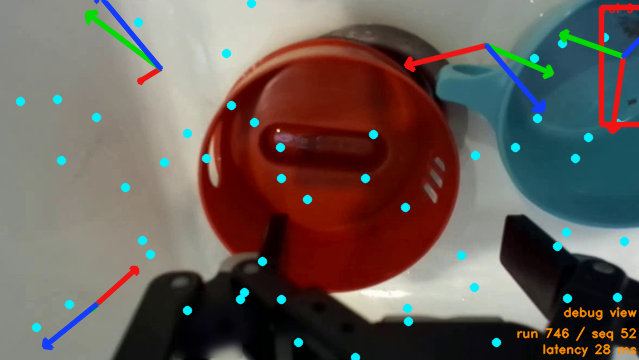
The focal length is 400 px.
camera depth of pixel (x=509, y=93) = 5.7 in
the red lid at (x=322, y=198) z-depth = 9.6 in
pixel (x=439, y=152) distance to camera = 7.9 in
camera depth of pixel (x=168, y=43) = 8.6 in
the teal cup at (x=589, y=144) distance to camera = 7.6 in
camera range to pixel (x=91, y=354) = 7.9 in
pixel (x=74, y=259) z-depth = 7.4 in
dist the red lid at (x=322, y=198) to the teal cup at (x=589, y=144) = 5.6 in
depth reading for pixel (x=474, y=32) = 7.7 in
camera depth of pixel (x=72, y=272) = 7.4 in
